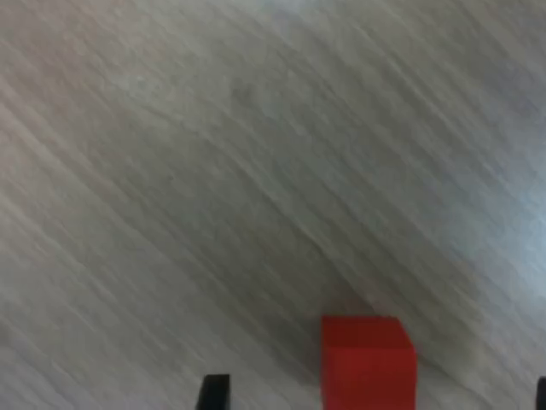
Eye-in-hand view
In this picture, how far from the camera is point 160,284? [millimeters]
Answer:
170 mm
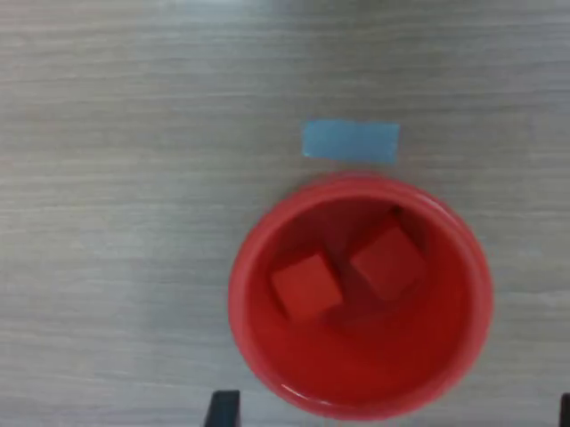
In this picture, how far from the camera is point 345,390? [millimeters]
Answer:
219 mm
